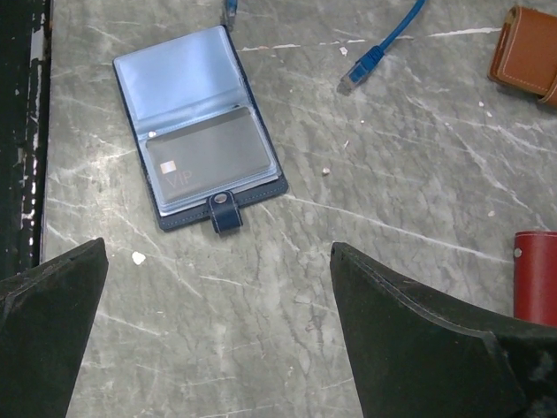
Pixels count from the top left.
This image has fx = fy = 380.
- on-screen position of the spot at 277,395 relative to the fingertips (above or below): below
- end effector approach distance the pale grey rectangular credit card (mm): 137
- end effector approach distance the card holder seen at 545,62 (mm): 202
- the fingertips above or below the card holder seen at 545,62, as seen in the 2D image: below
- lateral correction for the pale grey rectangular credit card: left
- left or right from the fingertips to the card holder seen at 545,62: right
